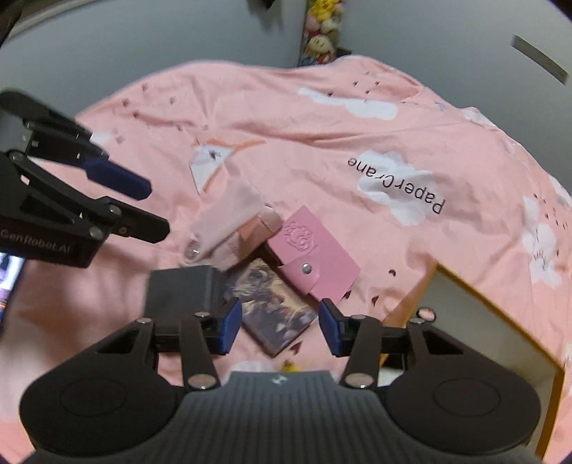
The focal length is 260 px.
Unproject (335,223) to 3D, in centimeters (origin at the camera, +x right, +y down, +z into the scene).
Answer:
(6.7, -2.3, 33.6)

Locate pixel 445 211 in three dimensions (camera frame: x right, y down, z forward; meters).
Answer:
(0.240, -0.044, 0.341)

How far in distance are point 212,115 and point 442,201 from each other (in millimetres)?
421

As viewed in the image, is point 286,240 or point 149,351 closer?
point 149,351

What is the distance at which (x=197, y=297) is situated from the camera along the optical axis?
0.201m

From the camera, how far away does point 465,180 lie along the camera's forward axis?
330 mm

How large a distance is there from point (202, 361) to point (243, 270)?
0.210m

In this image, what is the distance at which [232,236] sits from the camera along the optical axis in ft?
0.874

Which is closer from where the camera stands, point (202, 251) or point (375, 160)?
point (202, 251)

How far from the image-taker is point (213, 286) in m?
0.214

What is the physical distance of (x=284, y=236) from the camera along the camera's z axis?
282 mm

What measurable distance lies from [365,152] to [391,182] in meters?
0.064

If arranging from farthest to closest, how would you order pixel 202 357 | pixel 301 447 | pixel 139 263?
pixel 139 263
pixel 202 357
pixel 301 447

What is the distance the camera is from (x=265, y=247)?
0.935 ft

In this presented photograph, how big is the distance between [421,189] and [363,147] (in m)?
0.114

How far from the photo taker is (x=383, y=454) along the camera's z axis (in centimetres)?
3.4

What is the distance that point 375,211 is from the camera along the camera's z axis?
0.348 meters

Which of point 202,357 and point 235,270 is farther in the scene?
point 235,270

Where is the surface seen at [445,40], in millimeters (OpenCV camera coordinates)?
(976, -1210, 1018)

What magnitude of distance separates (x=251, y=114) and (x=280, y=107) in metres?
0.052

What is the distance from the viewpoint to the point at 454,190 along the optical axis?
1.099 ft

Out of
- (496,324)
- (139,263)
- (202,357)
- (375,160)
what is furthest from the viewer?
(375,160)

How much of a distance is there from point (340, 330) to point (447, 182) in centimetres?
35.7
